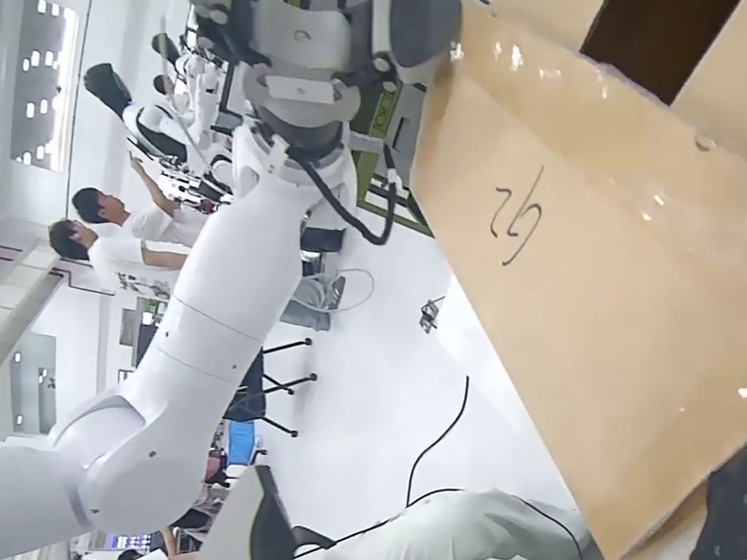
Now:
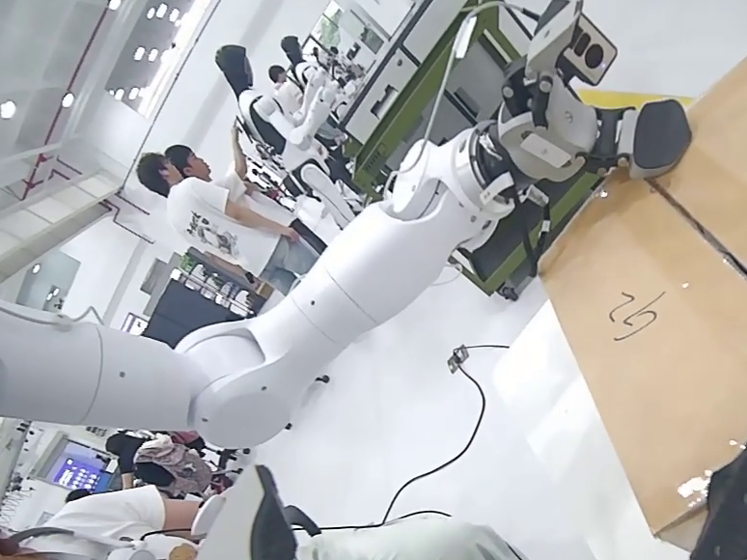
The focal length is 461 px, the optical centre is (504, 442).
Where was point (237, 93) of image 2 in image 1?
[120, 113]
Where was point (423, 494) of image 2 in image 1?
[438, 464]
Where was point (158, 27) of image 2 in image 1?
[38, 76]
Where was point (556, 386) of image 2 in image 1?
hidden
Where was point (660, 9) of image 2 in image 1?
out of view
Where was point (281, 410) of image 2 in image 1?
[179, 460]
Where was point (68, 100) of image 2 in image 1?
out of view
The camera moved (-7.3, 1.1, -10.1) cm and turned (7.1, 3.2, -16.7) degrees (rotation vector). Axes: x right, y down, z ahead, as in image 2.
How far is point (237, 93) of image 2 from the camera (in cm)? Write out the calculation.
Same point in image 1: (120, 113)
Lens distortion: too large to triangulate
Estimated depth ≈ 248.2 cm
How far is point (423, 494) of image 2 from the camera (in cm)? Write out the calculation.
Same point in image 1: (438, 464)
Lens distortion: small
Without the rotation = (438, 464) rotated by (-7.1, -3.2, 16.7) degrees = (399, 497)
Parallax in x = 399 - 423 = -24 px
Pixels from centre = 399 - 504 = -105 px
Depth = (focal length · move right - pixels from centre · move ahead) / parallax = (461 · (-7.3) - (-105) · (-10.1)) / (-24) = (-3365.3 - 1060.5) / (-24) = -4425.8 / (-24) = 184.4 cm
